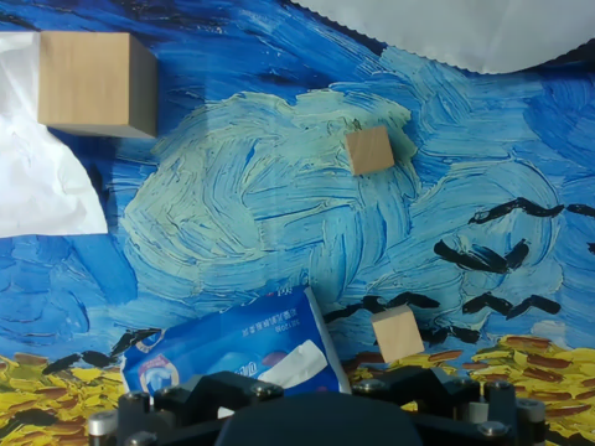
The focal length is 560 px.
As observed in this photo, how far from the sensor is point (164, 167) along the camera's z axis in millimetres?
424

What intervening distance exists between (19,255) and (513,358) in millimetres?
378

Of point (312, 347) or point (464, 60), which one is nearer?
point (312, 347)

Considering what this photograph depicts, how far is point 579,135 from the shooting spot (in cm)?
41.4

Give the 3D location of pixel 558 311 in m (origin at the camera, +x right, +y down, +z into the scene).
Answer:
(0.197, 0.067, 0.416)

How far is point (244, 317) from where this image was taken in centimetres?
38.6

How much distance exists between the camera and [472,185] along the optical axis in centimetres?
41.7

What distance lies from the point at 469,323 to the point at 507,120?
0.16 m

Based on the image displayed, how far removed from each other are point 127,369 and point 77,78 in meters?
0.20

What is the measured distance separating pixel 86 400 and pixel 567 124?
16.37 inches

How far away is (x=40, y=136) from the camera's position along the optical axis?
0.42 metres

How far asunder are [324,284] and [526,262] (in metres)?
0.15

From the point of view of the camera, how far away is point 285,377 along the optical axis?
1.197 feet

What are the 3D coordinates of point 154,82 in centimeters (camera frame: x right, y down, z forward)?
(-10.4, -10.3, 41.6)

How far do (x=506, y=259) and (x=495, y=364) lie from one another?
0.08 m

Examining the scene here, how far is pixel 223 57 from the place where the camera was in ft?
1.39

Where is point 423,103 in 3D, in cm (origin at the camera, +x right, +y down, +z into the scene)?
(9.5, -9.0, 41.8)

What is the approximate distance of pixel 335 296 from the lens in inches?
16.60

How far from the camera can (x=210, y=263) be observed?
42.6cm
